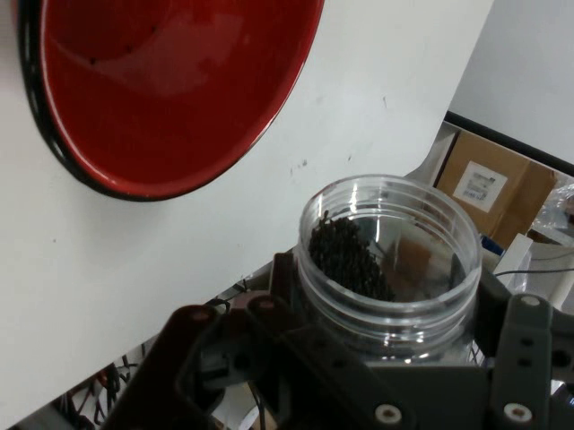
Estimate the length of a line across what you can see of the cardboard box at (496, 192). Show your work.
True size: about 24.5 cm
Endpoints: (445, 166), (537, 213)
Size in the image = sqrt((537 - 445)^2 + (213 - 166)^2) = 103 px
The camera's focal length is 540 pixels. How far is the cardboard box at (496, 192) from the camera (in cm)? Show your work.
Depth = focal length * true size / size in the image = 540 * 24.5 / 103 = 128.4 cm
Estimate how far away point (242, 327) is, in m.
0.145
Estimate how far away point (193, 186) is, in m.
0.244
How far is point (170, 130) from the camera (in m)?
0.257
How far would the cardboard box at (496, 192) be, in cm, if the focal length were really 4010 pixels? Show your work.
Depth = focal length * true size / size in the image = 4010 * 24.5 / 103 = 953.8 cm
